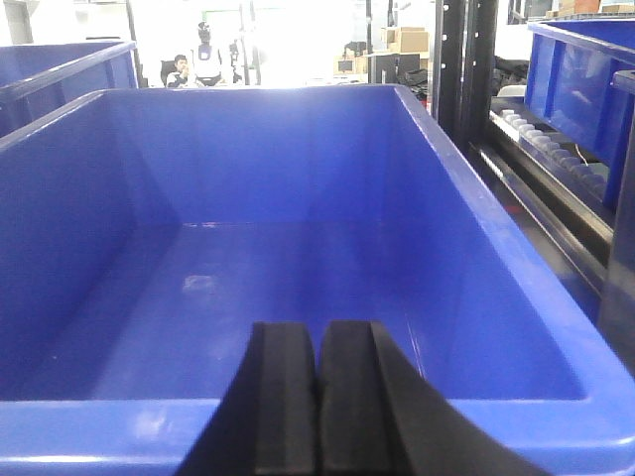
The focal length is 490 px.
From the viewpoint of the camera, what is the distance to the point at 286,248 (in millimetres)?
562

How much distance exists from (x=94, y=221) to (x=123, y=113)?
132 millimetres

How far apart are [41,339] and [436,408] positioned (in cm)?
41.3

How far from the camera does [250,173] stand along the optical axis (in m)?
0.592

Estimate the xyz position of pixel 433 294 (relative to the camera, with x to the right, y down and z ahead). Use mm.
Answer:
(84, 52, 355)

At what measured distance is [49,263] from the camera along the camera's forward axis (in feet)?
1.389

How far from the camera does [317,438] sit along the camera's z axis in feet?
0.245

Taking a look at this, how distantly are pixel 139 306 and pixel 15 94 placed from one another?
0.331 meters

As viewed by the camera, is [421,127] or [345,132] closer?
[421,127]

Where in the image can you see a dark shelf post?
[451, 59]

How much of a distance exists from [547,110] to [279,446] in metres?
0.986

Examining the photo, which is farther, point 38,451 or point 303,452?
point 38,451

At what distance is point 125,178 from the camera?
584mm

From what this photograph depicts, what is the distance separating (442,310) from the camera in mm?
328

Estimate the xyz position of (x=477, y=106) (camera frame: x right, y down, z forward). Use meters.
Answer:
(0.288, -0.206, 0.881)

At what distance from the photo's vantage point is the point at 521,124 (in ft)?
3.106

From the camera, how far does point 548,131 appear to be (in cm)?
101.7

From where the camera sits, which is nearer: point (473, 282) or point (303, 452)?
point (303, 452)
